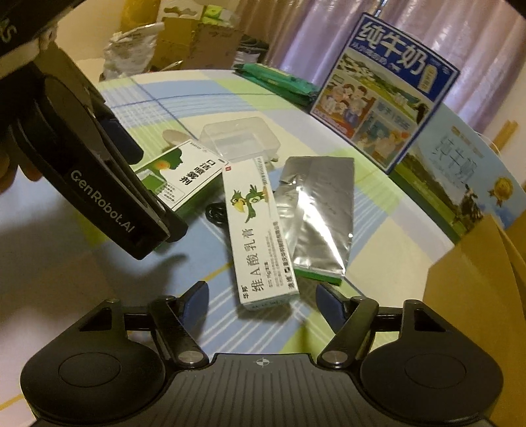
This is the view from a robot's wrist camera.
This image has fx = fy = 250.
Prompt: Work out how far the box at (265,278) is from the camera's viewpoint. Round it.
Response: about 16 cm

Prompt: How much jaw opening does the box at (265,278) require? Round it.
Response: about 4 cm

